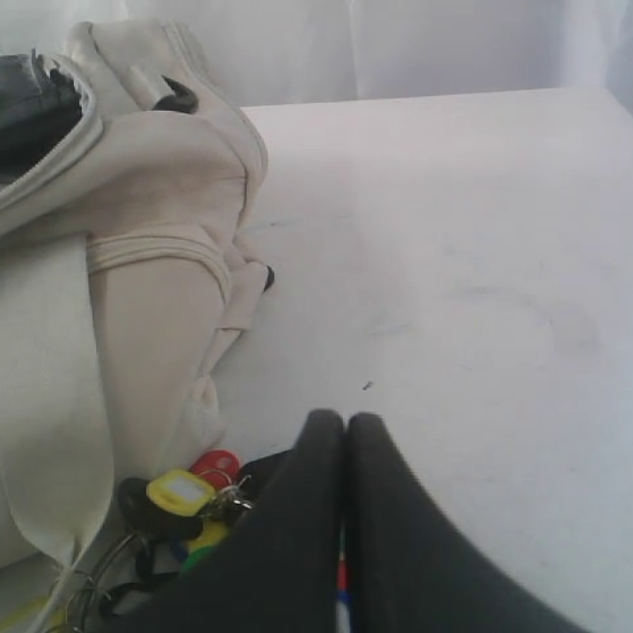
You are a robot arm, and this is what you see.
the key tags grip opening: 2 centimetres.
the webbing strap observed depth: 25 centimetres.
straight-line distance the key tags at (182,492) to the bag at (150,238): 11 centimetres.
